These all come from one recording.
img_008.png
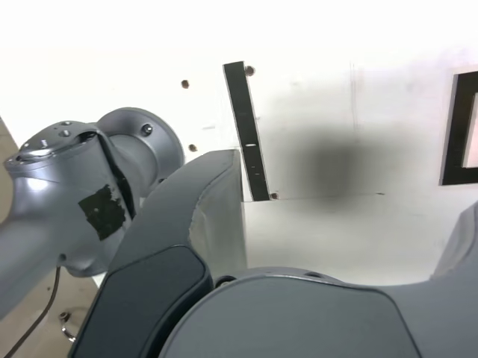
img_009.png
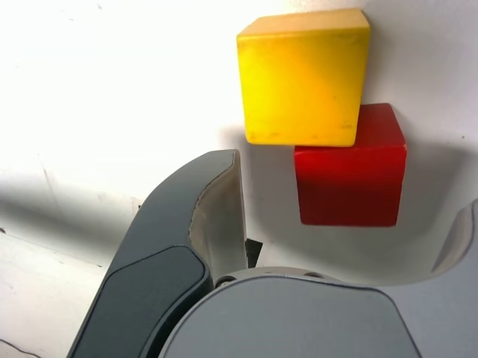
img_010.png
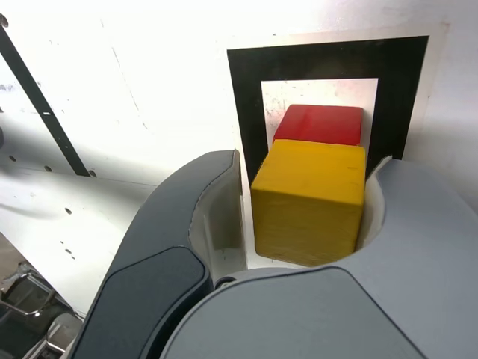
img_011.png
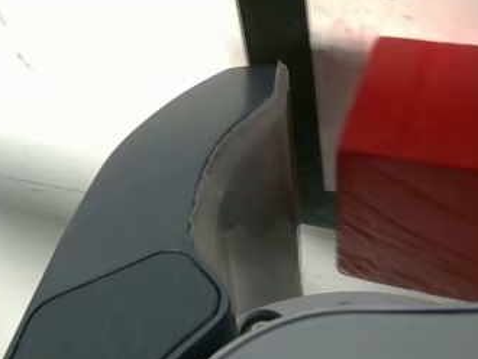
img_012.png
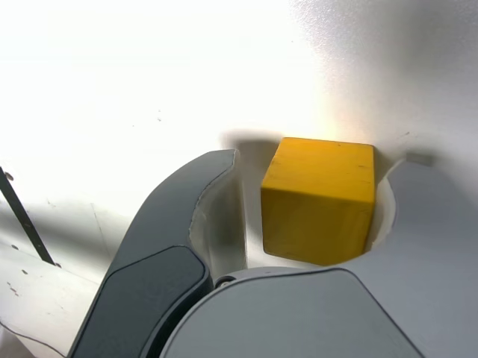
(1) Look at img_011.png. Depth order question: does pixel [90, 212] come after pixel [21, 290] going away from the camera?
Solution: no
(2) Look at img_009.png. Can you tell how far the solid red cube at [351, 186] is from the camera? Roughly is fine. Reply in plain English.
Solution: The z-distance from the camera to the solid red cube at [351, 186] is 0.12m.
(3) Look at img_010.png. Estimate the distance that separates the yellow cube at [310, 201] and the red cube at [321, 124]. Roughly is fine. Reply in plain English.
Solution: The distance separating the yellow cube at [310, 201] and the red cube at [321, 124] is roughly 0.06m.
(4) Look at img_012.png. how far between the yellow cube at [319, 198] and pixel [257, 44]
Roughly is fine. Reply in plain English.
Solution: The distance from the yellow cube at [319, 198] to pixel [257, 44] is 0.07m.
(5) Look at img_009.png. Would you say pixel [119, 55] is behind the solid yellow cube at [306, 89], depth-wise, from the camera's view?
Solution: yes
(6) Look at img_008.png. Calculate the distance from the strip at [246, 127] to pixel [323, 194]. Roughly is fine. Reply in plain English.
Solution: Measured in 3D, the distance from the strip at [246, 127] to pixel [323, 194] is 0.11m.
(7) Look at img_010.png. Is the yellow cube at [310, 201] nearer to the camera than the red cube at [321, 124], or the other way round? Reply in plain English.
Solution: Of the yellow cube at [310, 201] and the red cube at [321, 124], the one nearer the lens is the yellow cube.
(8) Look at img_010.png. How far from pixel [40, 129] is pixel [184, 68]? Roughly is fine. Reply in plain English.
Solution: Measured in 3D, the distance from pixel [184, 68] to pixel [40, 129] is 0.18m.
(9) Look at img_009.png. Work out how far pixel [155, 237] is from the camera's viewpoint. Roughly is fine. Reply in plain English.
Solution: Looking through the camera, pixel [155, 237] is about 0.08m away.
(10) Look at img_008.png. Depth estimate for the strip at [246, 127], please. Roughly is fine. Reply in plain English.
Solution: From the lens, the strip at [246, 127] is about 0.29m away.
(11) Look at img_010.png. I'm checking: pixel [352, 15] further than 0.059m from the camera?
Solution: yes
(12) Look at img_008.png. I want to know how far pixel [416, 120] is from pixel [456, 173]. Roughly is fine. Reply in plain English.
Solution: The direct distance between pixel [416, 120] and pixel [456, 173] works out to 0.07m.
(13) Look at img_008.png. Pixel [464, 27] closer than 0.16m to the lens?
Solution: no
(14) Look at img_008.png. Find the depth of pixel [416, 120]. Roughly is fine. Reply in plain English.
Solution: The z-distance from the camera to pixel [416, 120] is 0.26m.
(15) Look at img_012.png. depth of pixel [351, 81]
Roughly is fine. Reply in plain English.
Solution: The distance from the camera to pixel [351, 81] comes out to 0.11m.
